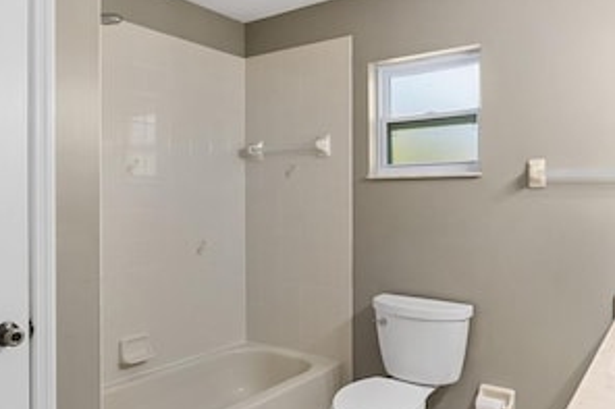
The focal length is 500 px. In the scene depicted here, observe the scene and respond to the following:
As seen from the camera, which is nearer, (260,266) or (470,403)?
(470,403)

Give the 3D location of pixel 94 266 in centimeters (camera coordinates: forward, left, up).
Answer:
(155, 64, -19)

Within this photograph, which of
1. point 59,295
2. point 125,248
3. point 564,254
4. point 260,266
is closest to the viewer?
point 59,295

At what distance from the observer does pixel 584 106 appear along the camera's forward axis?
1.94 meters

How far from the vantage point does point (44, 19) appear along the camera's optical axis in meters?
1.39

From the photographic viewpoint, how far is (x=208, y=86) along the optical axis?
2853 millimetres

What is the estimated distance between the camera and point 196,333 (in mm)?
2799

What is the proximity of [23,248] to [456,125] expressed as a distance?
1.86 m

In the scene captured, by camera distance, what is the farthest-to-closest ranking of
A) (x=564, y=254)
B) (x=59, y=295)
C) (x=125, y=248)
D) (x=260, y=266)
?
(x=260, y=266)
(x=125, y=248)
(x=564, y=254)
(x=59, y=295)

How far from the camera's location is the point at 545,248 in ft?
6.68

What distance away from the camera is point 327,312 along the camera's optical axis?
2692 millimetres

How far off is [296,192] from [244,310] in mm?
821

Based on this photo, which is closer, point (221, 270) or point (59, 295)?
point (59, 295)

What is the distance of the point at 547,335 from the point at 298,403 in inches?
45.7

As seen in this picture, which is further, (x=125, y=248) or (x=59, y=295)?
(x=125, y=248)

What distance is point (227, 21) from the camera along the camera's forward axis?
297 cm

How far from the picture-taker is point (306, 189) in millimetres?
2786

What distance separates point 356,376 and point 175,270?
1.10 meters

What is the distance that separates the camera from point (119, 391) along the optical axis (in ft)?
7.88

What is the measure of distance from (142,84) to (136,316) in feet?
3.83

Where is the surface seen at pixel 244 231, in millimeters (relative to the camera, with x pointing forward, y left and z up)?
(3090, 374, -164)

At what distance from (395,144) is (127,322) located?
162 cm

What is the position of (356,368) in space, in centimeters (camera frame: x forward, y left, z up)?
(257, -26, -84)
